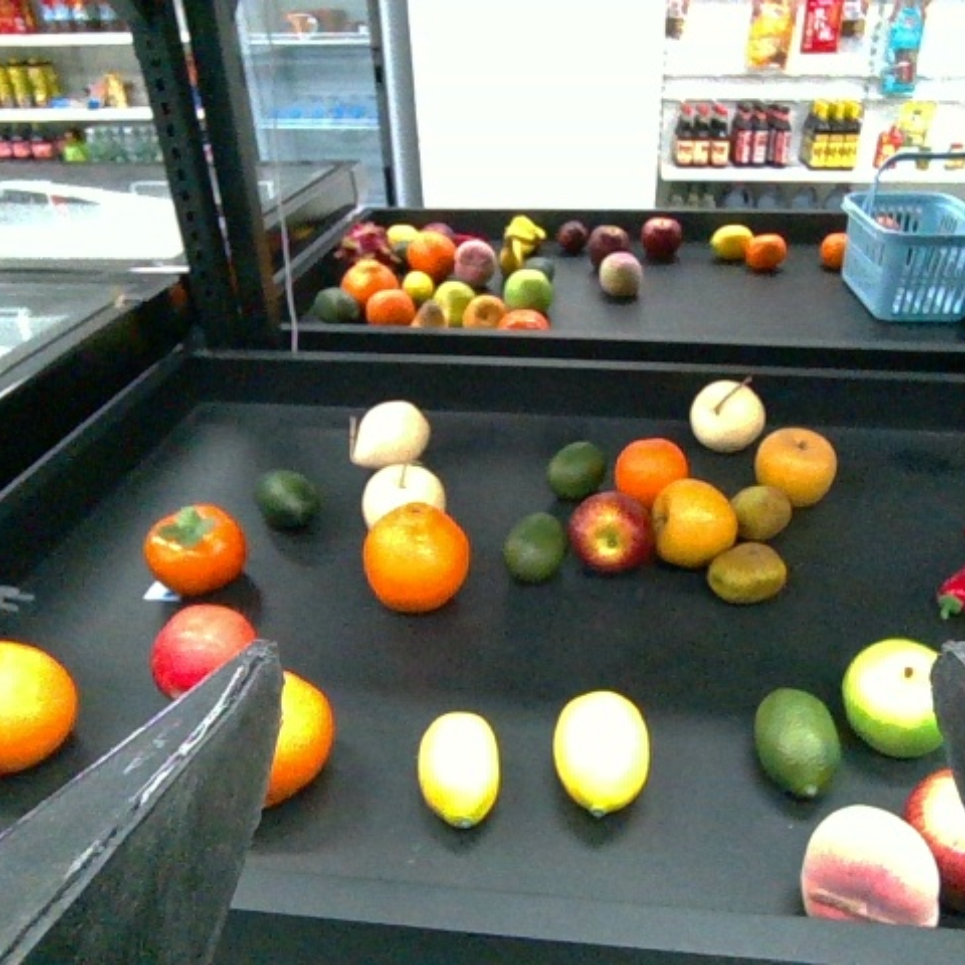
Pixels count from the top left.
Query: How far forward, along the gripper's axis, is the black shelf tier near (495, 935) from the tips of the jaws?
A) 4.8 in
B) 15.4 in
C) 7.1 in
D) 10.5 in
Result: C
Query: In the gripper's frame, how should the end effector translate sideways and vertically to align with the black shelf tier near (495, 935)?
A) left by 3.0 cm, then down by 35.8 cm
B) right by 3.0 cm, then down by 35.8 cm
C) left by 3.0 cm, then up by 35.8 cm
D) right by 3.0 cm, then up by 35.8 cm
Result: A
